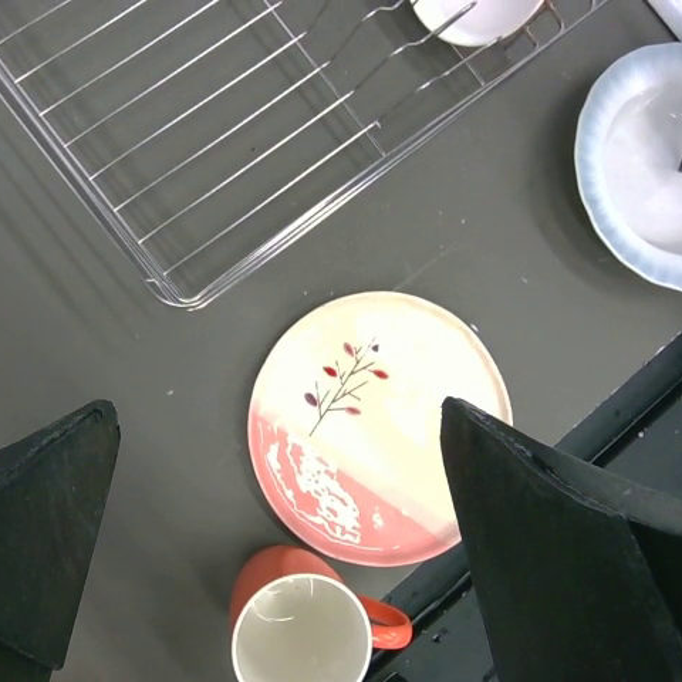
[request] What's the remaining forward stroke to the pink-and-cream twig plate seen at (x=380, y=428)? Report lengths in m. Roughly is fine.
[reply] 0.15 m
[request] my fingertips and the orange mug seen at (x=301, y=644), less than 0.1 m apart? Answer yes or no.
[reply] No
[request] Left or right: which way must the jaws travel to line up with the pink-and-cream twig plate seen at (x=380, y=428)?
[reply] Right
